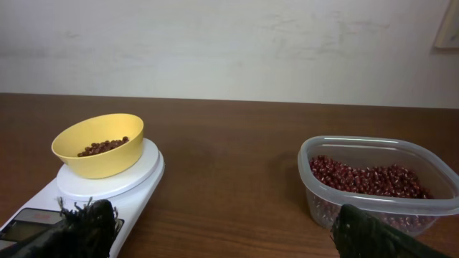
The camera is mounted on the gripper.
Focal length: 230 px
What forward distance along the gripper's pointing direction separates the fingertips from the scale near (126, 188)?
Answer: 6.7 inches
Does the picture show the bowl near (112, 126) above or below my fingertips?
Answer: above
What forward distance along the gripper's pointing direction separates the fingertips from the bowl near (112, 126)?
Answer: 10.8 inches
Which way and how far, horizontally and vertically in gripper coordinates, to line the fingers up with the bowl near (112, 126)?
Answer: left by 7.5 inches / down by 3.3 inches
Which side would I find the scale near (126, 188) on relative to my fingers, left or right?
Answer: left
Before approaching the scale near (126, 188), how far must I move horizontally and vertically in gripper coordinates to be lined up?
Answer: left by 5.3 inches / down by 5.0 inches
